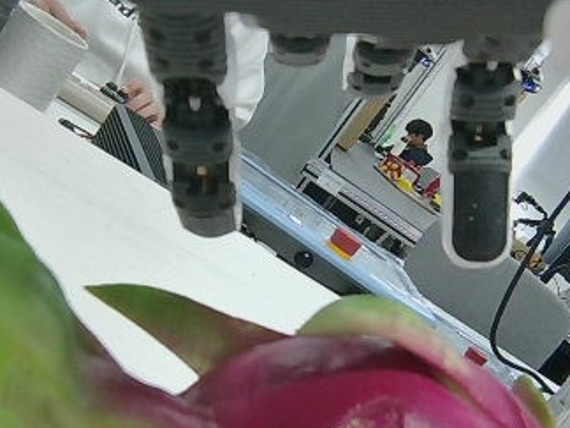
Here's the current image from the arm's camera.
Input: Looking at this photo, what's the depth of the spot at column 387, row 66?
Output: 16.6 centimetres
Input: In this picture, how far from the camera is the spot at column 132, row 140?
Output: 80.3 centimetres
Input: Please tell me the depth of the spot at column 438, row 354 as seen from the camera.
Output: 18.7 centimetres
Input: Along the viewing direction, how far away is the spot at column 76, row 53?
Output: 86.2 centimetres
